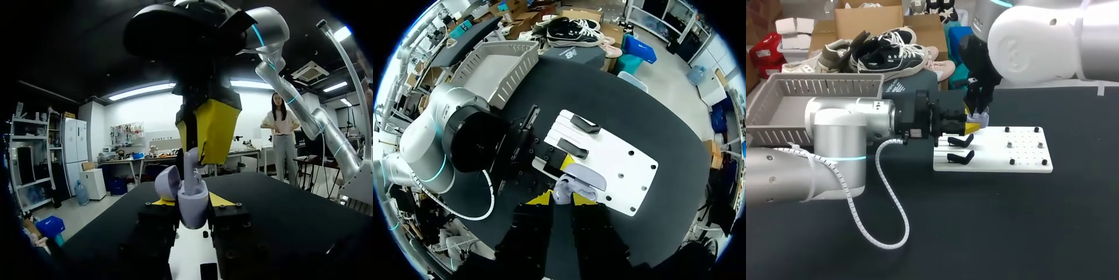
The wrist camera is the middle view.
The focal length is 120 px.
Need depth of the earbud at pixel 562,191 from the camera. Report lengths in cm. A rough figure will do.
13 cm
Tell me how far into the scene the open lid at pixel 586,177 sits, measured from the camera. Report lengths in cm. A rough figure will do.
12 cm
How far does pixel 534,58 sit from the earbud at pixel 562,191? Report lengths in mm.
393 mm
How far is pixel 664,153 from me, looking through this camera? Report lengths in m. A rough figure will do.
0.26 m
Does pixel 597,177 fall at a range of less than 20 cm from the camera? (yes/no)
yes
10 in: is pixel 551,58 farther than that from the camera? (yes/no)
yes
